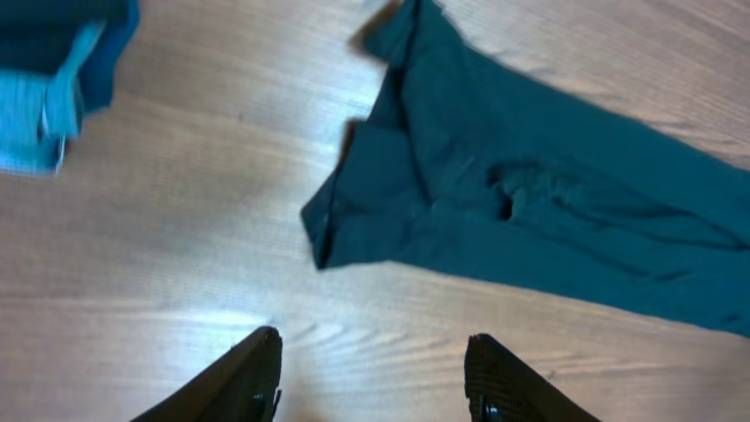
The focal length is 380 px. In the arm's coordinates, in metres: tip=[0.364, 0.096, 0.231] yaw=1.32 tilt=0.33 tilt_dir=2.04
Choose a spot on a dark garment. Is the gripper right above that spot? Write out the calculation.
Dark garment: at (504, 185)
Going straight down, the gripper lands at: (305, 184)
Gap right in the image ≈ 0.176 m
Gap up in the image ≈ -0.003 m
Image right, in the arm's axes = (cos(yaw), sin(yaw)) = (cos(1.32), sin(1.32)) = (0.248, 0.969)
Image up, in the arm's axes = (-sin(yaw), cos(yaw)) = (-0.969, 0.248)
Move = gap right × image right + gap up × image up = 0.176 × (0.248, 0.969) + (-0.003) × (-0.969, 0.248) = (0.047, 0.170) m
Goal = tip + move = (0.364, 0.096) + (0.047, 0.170) = (0.411, 0.266) m
Distance to move = √(0.047² + 0.170²) = 0.176 m
Lined up (within 0.02 m)? 0.176 ≥ 0.02, so no
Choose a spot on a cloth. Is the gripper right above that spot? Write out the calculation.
Cloth: at (40, 99)
Going straight down, the gripper lands at: (305, 184)
Gap right in the image ≈ -0.144 m
Gap up in the image ≈ 0.064 m
Image right, in the arm's axes = (cos(yaw), sin(yaw)) = (cos(1.32), sin(1.32)) = (0.248, 0.969)
Image up, in the arm's axes = (-sin(yaw), cos(yaw)) = (-0.969, 0.248)
Move = gap right × image right + gap up × image up = -0.144 × (0.248, 0.969) + 0.064 × (-0.969, 0.248) = (-0.098, -0.124) m
Goal = tip + move = (0.364, 0.096) + (-0.098, -0.124) = (0.266, -0.028) m
Distance to move = √((-0.098)² + (-0.124)²) = 0.158 m
Lined up (within 0.02 m)? 0.158 ≥ 0.02, so no
